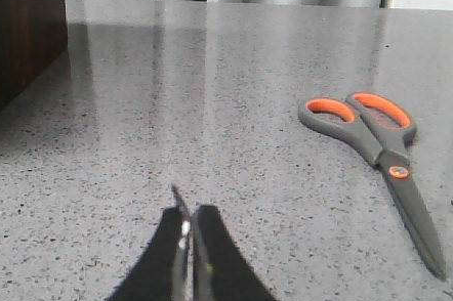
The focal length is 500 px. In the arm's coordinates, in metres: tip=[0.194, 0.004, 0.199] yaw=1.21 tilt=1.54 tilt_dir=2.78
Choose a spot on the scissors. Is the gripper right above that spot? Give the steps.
Scissors: at (382, 149)
Going straight down, the gripper lands: below the image
Gap right in the image ≈ 0.119 m
Gap up in the image ≈ 0.188 m
Image right, in the arm's axes = (cos(yaw), sin(yaw)) = (cos(1.21), sin(1.21)) = (0.353, 0.936)
Image up, in the arm's axes = (-sin(yaw), cos(yaw)) = (-0.936, 0.353)
Move = gap right * image right + gap up * image up = 0.119 * (0.353, 0.936) + 0.188 * (-0.936, 0.353) = (-0.134, 0.178) m
Goal = tip + move = (0.194, 0.004) + (-0.134, 0.178) = (0.060, 0.182) m
Distance to move = sqrt((-0.134)^2 + 0.178^2) = 0.223 m
Lined up (within 0.02 m)? 0.223 >= 0.02, so no
